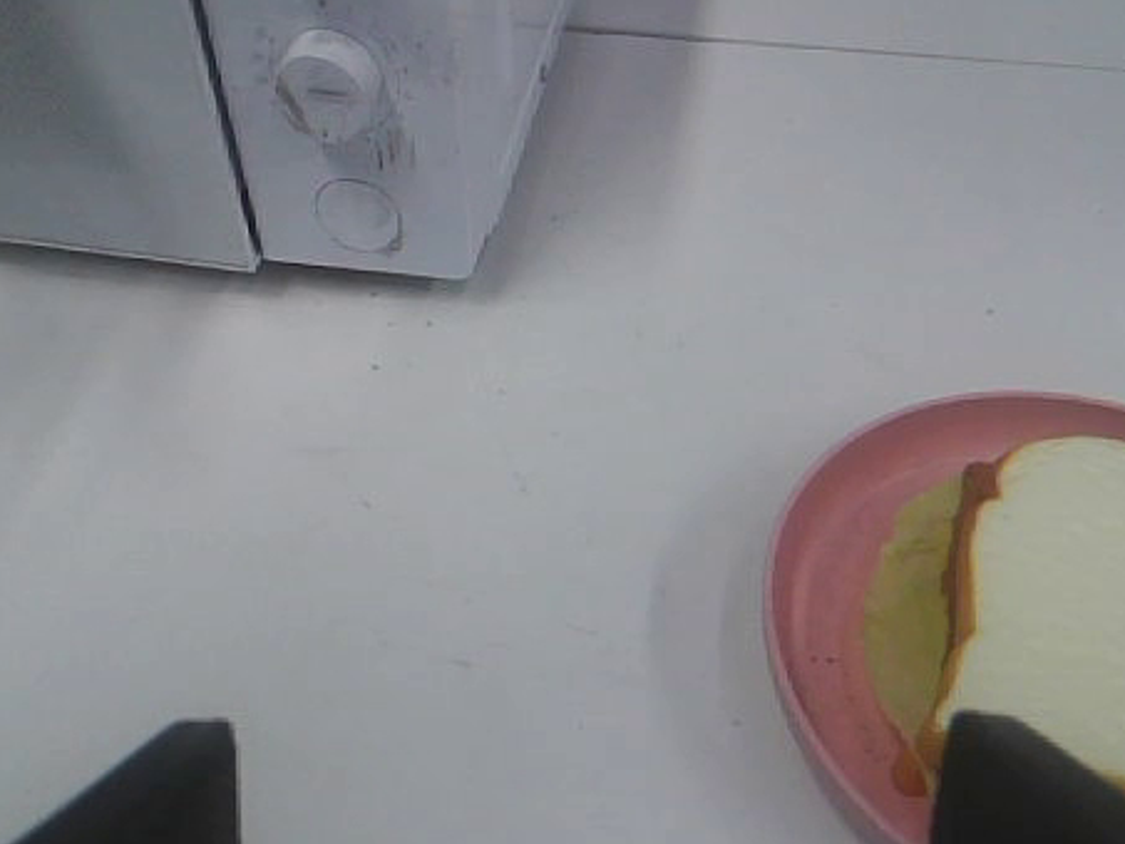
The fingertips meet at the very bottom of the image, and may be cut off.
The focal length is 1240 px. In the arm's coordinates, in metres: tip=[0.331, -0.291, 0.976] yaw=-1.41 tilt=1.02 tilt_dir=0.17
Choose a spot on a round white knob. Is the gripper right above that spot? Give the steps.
Round white knob: at (329, 78)
Spot straight below the gripper: below the image
Error right in the image ≈ -0.088 m
Error up in the image ≈ 0.340 m
Image right, in the arm's axes = (cos(yaw), sin(yaw)) = (cos(-1.41), sin(-1.41)) = (0.160, -0.987)
Image up, in the arm's axes = (-sin(yaw), cos(yaw)) = (0.987, 0.160)
Move = error right × image right + error up × image up = -0.088 × (0.160, -0.987) + 0.340 × (0.987, 0.160) = (0.322, 0.141) m
Goal = tip + move = (0.331, -0.291) + (0.322, 0.141) = (0.653, -0.150) m
Length of the move = √(0.322² + 0.141²) = 0.352 m
Lined up (within 0.02 m)? 0.352 ≥ 0.02, so no
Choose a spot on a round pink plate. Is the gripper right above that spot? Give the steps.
Round pink plate: at (838, 520)
Spot straight below the gripper: below the image
Error right in the image ≈ 0.096 m
Error up in the image ≈ 0.208 m
Image right, in the arm's axes = (cos(yaw), sin(yaw)) = (cos(-1.41), sin(-1.41)) = (0.160, -0.987)
Image up, in the arm's axes = (-sin(yaw), cos(yaw)) = (0.987, 0.160)
Move = error right × image right + error up × image up = 0.096 × (0.160, -0.987) + 0.208 × (0.987, 0.160) = (0.221, -0.061) m
Goal = tip + move = (0.331, -0.291) + (0.221, -0.061) = (0.552, -0.352) m
Length of the move = √(0.221² + (-0.061)²) = 0.229 m
Lined up (within 0.02 m)? 0.229 ≥ 0.02, so no
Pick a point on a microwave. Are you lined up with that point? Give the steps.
Microwave: at (229, 103)
Spot straight below the gripper: below the image
Error right in the image ≈ -0.133 m
Error up in the image ≈ 0.362 m
Image right, in the arm's axes = (cos(yaw), sin(yaw)) = (cos(-1.41), sin(-1.41)) = (0.160, -0.987)
Image up, in the arm's axes = (-sin(yaw), cos(yaw)) = (0.987, 0.160)
Move = error right × image right + error up × image up = -0.133 × (0.160, -0.987) + 0.362 × (0.987, 0.160) = (0.336, 0.189) m
Goal = tip + move = (0.331, -0.291) + (0.336, 0.189) = (0.667, -0.102) m
Length of the move = √(0.336² + 0.189²) = 0.386 m
Lined up (within 0.02 m)? 0.386 ≥ 0.02, so no
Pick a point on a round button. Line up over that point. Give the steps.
Round button: at (363, 219)
Spot straight below the gripper: below the image
Error right in the image ≈ -0.086 m
Error up in the image ≈ 0.351 m
Image right, in the arm's axes = (cos(yaw), sin(yaw)) = (cos(-1.41), sin(-1.41)) = (0.160, -0.987)
Image up, in the arm's axes = (-sin(yaw), cos(yaw)) = (0.987, 0.160)
Move = error right × image right + error up × image up = -0.086 × (0.160, -0.987) + 0.351 × (0.987, 0.160) = (0.333, 0.141) m
Goal = tip + move = (0.331, -0.291) + (0.333, 0.141) = (0.664, -0.150) m
Length of the move = √(0.333² + 0.141²) = 0.362 m
Already lined up (within 0.02 m)? 0.362 ≥ 0.02, so no
